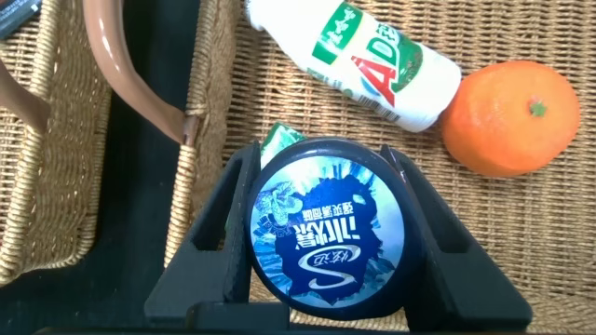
> Tell me which of the white drink bottle seen at (372, 60) and point (149, 183) is more distant from the lens.
Options: point (149, 183) | the white drink bottle seen at (372, 60)
point (149, 183)
> How far does point (274, 18) lie from the point of view of this shot?
Options: 287 mm | 191 mm
191 mm
> What's the distance to point (318, 162) from the camera position?
Options: 77 mm | 169 mm | 35 mm | 371 mm
77 mm
> Need depth of the dark blue jar seen at (326, 223) from the camera.
Options: 164 mm | 77 mm
77 mm
> How far does point (407, 277) lie from the point of view of this shot?
Options: 41 mm | 77 mm
77 mm
> Next, the distance between the white drink bottle seen at (372, 60) and point (414, 247).
Options: 56 mm | 216 mm | 88 mm | 138 mm
138 mm
> Which is closer: point (494, 34), point (414, 247)?
Options: point (494, 34) | point (414, 247)
point (414, 247)
